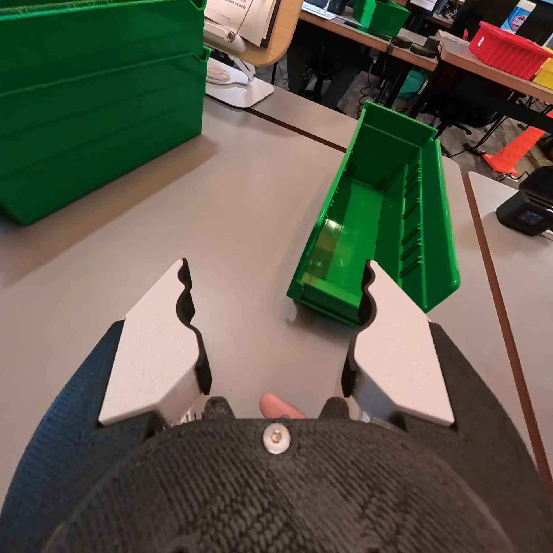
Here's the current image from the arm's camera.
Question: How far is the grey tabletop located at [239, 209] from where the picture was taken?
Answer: The distance between the camera and the grey tabletop located at [239, 209] comes out to 11.6 inches.

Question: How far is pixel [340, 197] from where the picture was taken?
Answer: The distance between the camera and pixel [340, 197] comes out to 13.9 inches.

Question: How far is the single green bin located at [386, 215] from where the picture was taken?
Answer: The distance between the camera and the single green bin located at [386, 215] comes out to 13.0 inches.

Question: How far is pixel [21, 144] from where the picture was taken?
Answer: The distance between the camera and pixel [21, 144] comes out to 7.1 inches.

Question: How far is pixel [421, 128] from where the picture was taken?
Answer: The distance between the camera and pixel [421, 128] comes out to 12.4 inches.

